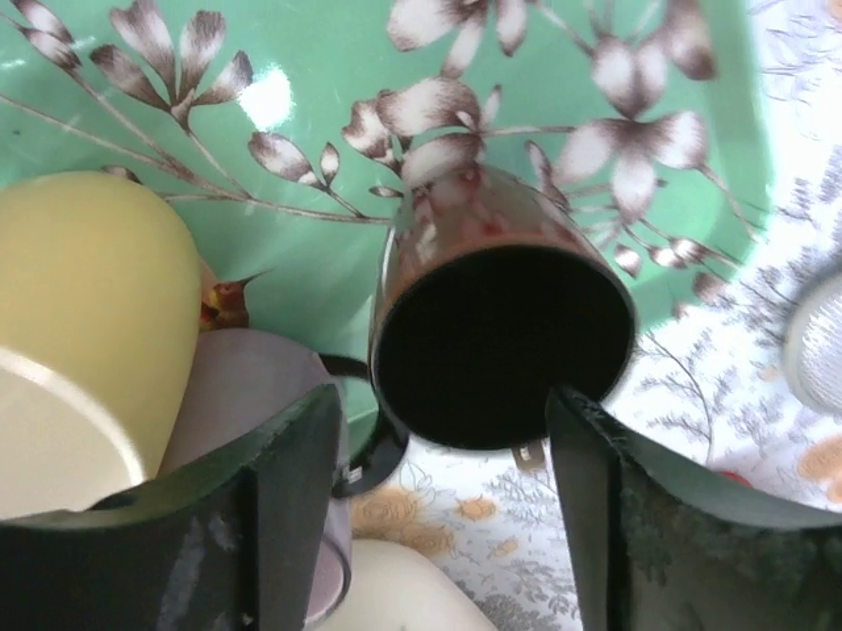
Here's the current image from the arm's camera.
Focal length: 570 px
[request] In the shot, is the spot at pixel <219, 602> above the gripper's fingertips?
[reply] No.
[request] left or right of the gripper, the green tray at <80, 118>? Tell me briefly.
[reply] Left, as far as I can tell.
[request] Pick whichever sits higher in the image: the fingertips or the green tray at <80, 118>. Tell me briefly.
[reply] In the image, the green tray at <80, 118> appears higher than the fingertips.
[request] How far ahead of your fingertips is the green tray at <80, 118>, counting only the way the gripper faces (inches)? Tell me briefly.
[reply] 3.2 inches ahead.
